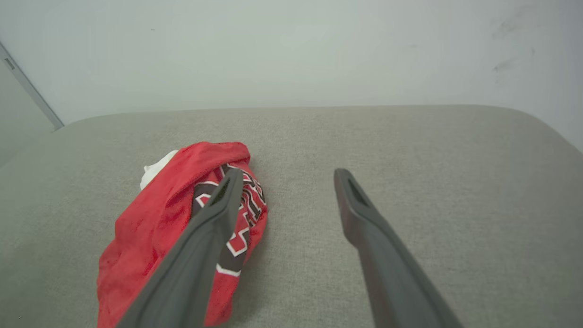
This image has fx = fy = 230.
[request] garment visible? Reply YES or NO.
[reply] YES
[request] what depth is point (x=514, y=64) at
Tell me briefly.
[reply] 50.3 cm, roughly.
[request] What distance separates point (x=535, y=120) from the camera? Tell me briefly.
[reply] About 39.2 cm from the camera.
